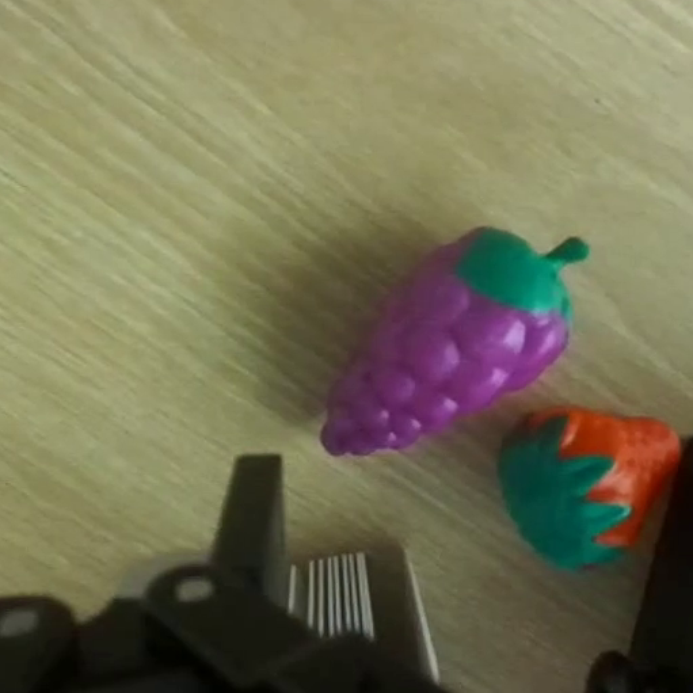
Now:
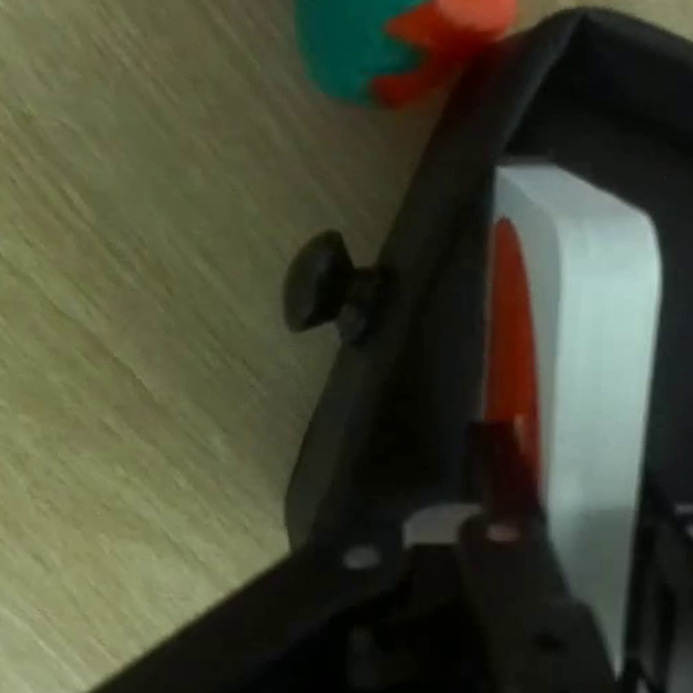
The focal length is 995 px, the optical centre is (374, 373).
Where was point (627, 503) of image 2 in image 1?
on the gripper
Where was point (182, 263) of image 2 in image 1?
[446, 678]
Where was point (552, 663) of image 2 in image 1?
on the gripper
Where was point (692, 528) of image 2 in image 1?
on the gripper
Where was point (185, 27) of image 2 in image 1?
[405, 510]
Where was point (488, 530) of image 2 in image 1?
on the gripper
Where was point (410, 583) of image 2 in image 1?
on the gripper
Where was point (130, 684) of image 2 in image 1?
on the gripper
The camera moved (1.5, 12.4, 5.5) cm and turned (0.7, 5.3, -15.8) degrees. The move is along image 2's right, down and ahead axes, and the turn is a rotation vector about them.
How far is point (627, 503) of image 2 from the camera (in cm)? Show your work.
In image 1: it moves with the camera, so can't triangulate
Depth by eye ≈ 14.0 cm
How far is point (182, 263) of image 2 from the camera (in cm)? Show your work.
In image 1: (446, 678)
Lens distortion: small
Corrected for the turn = (446, 678) rotated by (-0.7, -5.3, 15.8) degrees = (267, 687)
Shift in y = 687 − 263 = 424 px
Pixels from centre = 687 − 373 = 314 px
Depth = (focal length × move down − pixels from centre × move ahead) / shift = (995 × 12.4 − 314 × 5.5) / 424 = (12338 − 1727) / 424 = 10611 / 424 = 25.0 cm
